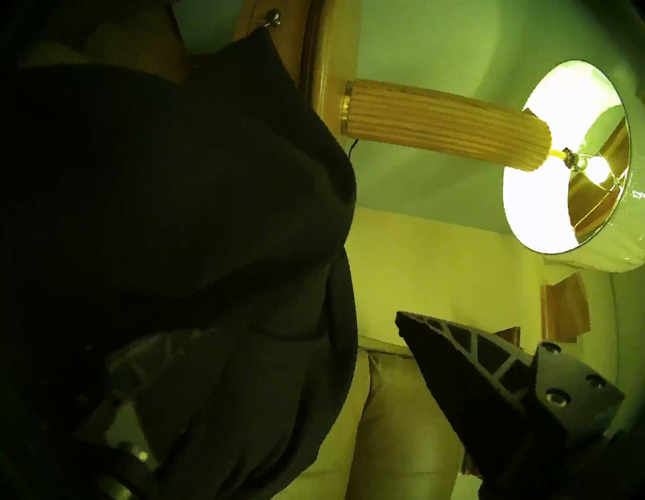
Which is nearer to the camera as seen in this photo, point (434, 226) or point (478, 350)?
point (478, 350)

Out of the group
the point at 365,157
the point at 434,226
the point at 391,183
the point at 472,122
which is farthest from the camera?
the point at 434,226

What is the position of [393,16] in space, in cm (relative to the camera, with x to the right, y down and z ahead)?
(19.6, -62.8, 55.2)

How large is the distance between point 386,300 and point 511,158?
836 mm

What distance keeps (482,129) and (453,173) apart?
67.9cm

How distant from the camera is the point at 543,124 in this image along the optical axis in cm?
40.1

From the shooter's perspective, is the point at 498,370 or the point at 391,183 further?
the point at 391,183

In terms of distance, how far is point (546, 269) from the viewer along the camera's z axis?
3.969 ft

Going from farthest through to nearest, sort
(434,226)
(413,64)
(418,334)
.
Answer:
(434,226) > (413,64) > (418,334)

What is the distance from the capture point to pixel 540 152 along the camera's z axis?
0.41 meters

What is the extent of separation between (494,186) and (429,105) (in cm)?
84.8

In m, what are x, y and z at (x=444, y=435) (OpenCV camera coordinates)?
(0.285, 0.430, 0.488)

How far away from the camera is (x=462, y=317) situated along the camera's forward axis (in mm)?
1113

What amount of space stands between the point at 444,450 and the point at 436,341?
62.3cm

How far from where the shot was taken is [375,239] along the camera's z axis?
4.287 feet

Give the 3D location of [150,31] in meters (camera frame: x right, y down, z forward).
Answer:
(-0.425, -0.541, 0.462)

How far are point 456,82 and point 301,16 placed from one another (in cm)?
65.6

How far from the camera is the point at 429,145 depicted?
474 mm

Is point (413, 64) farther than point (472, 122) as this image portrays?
Yes

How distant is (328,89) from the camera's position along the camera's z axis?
0.28 m

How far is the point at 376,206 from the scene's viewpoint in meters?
1.36

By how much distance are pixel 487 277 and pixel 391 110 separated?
1139 mm

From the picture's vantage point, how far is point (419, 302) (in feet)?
3.78
